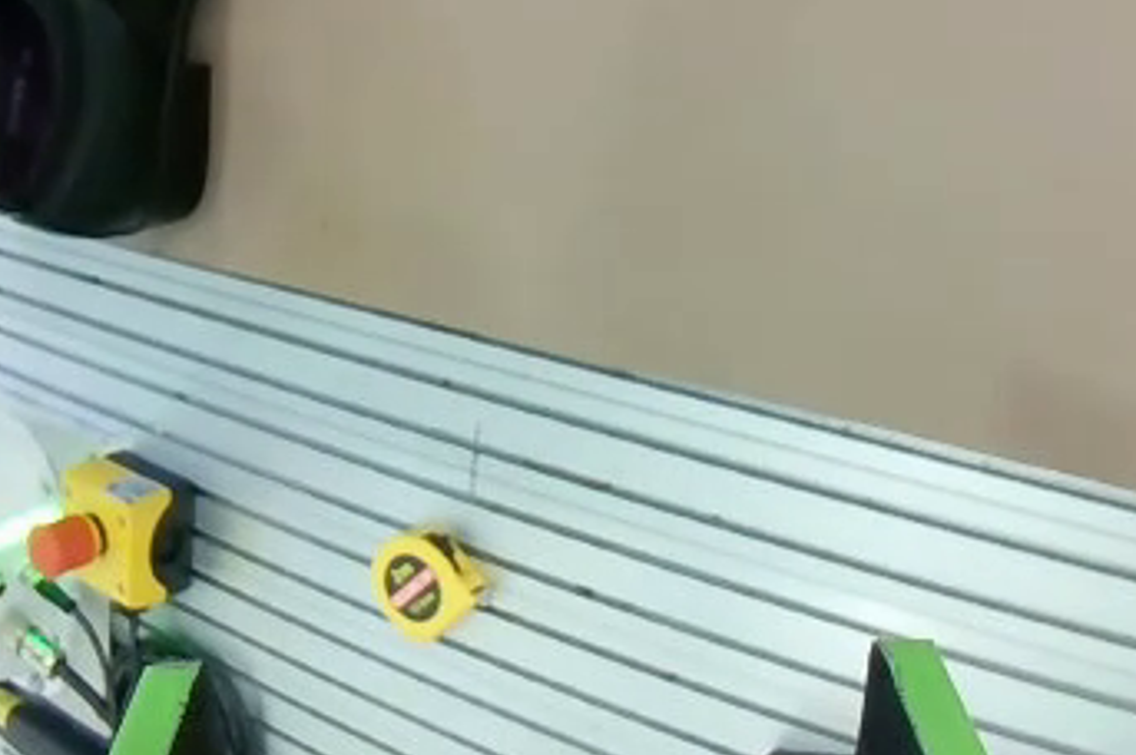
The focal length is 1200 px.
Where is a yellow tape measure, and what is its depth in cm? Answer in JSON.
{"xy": [432, 584], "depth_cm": 64.9}
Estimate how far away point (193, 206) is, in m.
0.526
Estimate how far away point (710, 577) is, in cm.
57.9
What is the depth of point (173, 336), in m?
0.760
